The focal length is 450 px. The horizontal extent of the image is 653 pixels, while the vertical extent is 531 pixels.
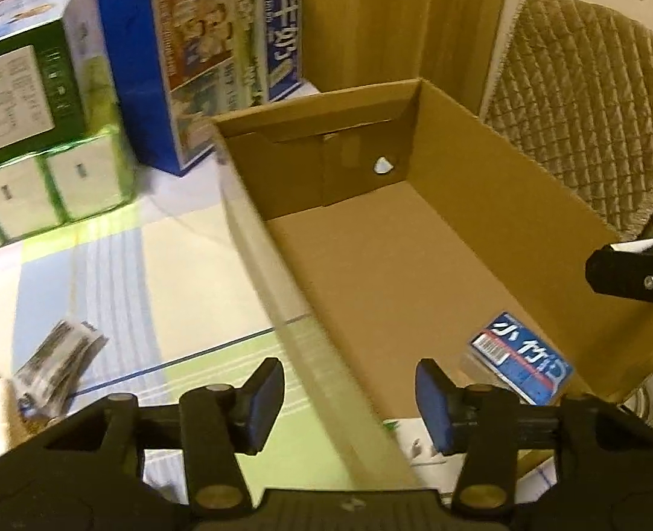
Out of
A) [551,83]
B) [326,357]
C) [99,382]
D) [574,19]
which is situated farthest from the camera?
[551,83]

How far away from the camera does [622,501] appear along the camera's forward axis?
5.0cm

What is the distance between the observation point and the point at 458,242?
1.448 feet

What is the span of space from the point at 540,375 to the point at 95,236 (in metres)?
0.443

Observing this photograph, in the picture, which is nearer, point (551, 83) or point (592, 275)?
point (592, 275)

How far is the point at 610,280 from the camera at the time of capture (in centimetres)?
15.9

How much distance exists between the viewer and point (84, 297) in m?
0.383

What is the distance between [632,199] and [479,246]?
0.394m

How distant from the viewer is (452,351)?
0.357 m

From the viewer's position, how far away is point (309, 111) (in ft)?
1.251

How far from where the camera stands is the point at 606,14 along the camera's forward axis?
1.799 feet

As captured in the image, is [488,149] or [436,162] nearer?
[488,149]

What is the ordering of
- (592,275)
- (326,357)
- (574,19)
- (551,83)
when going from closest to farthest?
(592,275)
(326,357)
(574,19)
(551,83)

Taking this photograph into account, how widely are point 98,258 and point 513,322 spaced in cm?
39.1

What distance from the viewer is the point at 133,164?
0.476 metres

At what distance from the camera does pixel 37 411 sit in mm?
285

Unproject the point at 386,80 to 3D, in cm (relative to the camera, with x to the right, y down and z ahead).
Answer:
(11.1, -35.1, 79.9)

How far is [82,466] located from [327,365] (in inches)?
6.53

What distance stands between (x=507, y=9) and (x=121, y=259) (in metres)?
0.862

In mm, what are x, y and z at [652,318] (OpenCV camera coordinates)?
(221, 37, 247)

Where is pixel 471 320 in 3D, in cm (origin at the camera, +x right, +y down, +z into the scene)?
(12.5, 4.8, 37.7)

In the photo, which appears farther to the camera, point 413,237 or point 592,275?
point 413,237

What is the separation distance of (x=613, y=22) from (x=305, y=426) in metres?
0.733
